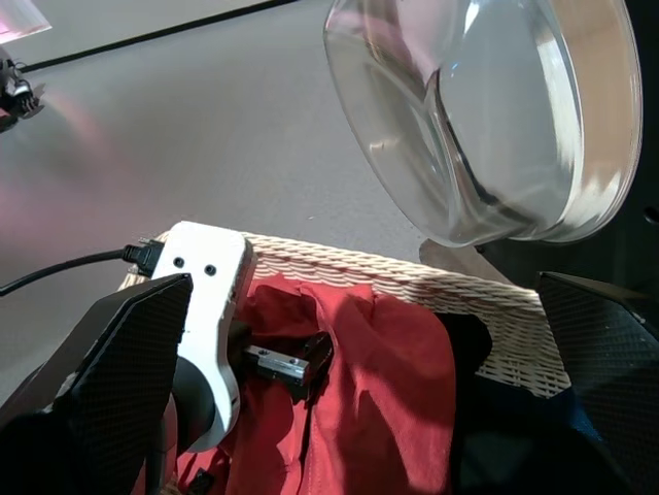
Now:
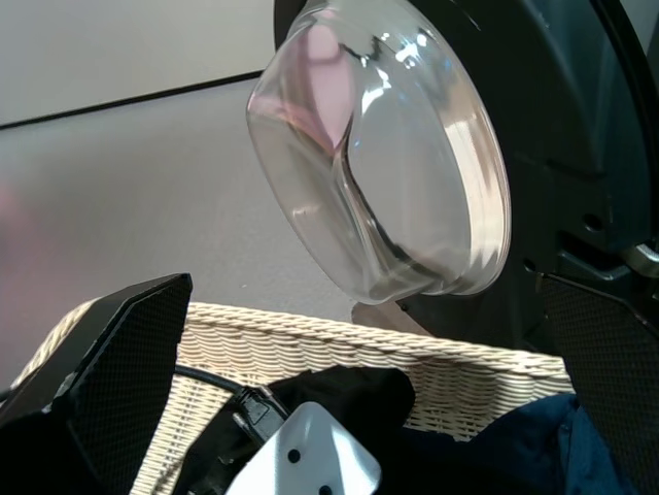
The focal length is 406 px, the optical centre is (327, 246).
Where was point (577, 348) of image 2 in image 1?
on the gripper
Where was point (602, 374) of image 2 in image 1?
on the gripper
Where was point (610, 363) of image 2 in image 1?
on the gripper
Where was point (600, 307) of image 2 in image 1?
on the gripper
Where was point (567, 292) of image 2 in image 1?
on the gripper
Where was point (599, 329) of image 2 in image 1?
on the gripper
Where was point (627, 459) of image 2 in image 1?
on the gripper
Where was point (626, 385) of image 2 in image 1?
on the gripper
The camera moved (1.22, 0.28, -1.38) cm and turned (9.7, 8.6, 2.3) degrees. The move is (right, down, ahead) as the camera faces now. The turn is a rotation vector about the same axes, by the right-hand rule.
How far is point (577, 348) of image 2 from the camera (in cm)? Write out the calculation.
Match in image 1: it moves with the camera, so can't triangulate
Estimated depth ≈ 8.8 cm
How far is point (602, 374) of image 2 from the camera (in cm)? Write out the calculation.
Match in image 1: it moves with the camera, so can't triangulate
Estimated depth ≈ 8.1 cm
